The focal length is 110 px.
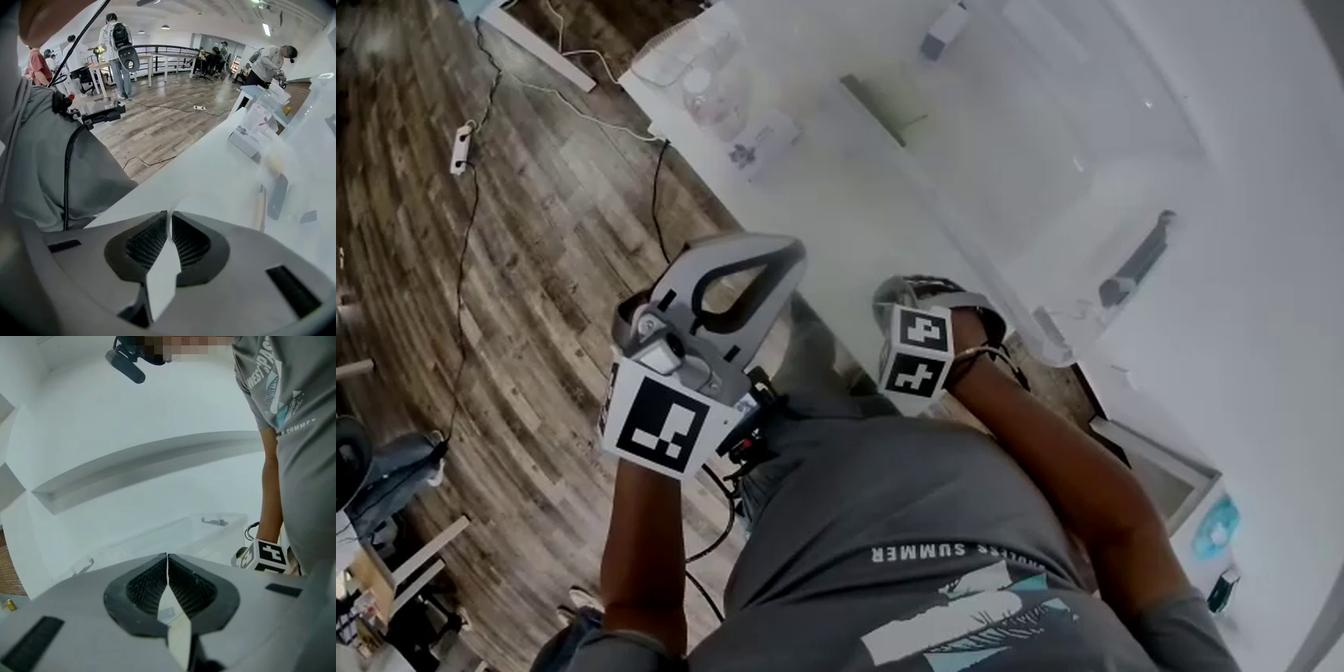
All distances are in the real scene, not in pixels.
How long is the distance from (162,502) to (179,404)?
1.992 feet

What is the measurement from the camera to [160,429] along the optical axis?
1.587 feet

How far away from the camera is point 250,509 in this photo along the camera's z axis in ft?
2.510

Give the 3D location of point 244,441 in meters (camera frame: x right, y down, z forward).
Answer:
(0.746, -0.595, 0.841)

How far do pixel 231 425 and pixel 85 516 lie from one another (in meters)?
1.115

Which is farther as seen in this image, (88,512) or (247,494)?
(247,494)

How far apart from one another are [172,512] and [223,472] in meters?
0.487

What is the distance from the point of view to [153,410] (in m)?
0.475

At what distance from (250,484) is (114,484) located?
1025 millimetres

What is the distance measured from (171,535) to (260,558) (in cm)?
54.1

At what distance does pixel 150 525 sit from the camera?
0.632 metres

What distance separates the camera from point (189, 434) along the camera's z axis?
525mm

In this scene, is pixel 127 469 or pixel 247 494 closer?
pixel 127 469

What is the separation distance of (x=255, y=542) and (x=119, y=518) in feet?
1.989

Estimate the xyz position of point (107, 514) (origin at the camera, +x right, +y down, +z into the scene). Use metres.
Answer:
(-0.339, 0.058, 0.576)

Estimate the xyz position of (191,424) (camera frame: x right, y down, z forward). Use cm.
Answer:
(13.3, -44.3, 52.5)

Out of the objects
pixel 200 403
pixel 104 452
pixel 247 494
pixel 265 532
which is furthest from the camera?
pixel 247 494

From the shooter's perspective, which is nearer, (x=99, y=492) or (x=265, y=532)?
(x=265, y=532)

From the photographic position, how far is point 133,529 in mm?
612

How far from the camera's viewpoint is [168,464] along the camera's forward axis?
65.9 centimetres

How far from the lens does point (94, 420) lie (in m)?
0.419

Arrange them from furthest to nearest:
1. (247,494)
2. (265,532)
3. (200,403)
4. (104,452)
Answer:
(247,494), (200,403), (104,452), (265,532)

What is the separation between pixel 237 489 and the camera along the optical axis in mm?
761
